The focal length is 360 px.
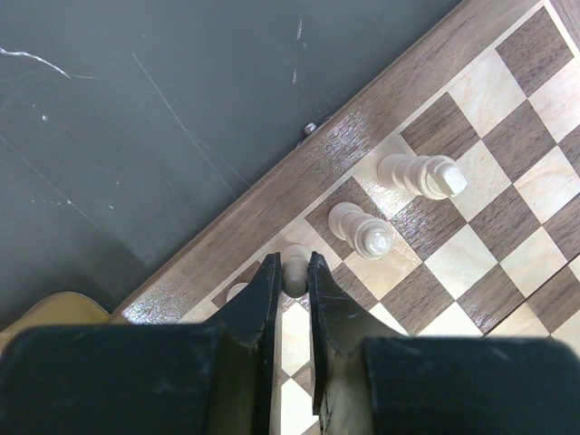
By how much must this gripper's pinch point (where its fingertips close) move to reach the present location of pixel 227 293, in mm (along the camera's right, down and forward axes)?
(-34, 18, 25)

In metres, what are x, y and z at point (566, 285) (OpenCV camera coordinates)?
(0.153, 0.038, 0.196)

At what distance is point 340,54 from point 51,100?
0.146 metres

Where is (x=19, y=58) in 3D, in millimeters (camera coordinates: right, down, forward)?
(-131, -76, 167)

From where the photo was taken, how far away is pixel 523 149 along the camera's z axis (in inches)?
7.05

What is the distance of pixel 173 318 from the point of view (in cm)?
17.3

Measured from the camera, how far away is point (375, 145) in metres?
0.170

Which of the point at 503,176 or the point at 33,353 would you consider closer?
the point at 33,353

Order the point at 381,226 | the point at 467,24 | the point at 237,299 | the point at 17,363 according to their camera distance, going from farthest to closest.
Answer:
1. the point at 467,24
2. the point at 381,226
3. the point at 237,299
4. the point at 17,363

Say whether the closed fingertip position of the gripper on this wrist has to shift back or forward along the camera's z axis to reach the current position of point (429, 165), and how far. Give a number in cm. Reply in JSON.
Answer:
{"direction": "back", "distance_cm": 2.2}

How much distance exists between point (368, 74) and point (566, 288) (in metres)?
0.163

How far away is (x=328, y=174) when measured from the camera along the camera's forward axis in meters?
0.170

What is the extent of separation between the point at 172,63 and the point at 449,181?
14.2 centimetres

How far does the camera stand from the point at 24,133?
17.3 centimetres

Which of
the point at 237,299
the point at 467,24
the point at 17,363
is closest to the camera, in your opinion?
the point at 17,363

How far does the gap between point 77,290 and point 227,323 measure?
0.151 metres

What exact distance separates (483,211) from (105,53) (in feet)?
0.674

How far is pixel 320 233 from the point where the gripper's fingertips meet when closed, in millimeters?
30

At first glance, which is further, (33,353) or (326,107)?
(326,107)

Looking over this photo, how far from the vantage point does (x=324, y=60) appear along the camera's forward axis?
0.184 meters

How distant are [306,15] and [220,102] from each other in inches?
2.45

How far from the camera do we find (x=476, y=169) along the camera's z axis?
0.584ft

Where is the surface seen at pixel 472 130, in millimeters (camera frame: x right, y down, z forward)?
(88, -43, 174)

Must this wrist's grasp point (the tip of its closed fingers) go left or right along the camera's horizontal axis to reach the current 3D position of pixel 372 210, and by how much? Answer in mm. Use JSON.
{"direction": "right", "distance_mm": 37}

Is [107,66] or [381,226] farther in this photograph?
[107,66]

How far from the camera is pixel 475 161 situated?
0.177 m

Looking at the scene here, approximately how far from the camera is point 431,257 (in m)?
0.184
